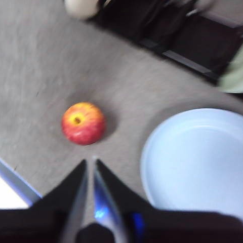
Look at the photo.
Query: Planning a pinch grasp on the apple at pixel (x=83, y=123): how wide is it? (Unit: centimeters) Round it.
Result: 7 centimeters.
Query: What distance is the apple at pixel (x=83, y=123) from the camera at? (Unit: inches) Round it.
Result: 15 inches.
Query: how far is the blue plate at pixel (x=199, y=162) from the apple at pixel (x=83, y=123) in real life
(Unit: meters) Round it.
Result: 0.19 meters.
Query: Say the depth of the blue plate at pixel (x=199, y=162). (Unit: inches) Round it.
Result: 14 inches.
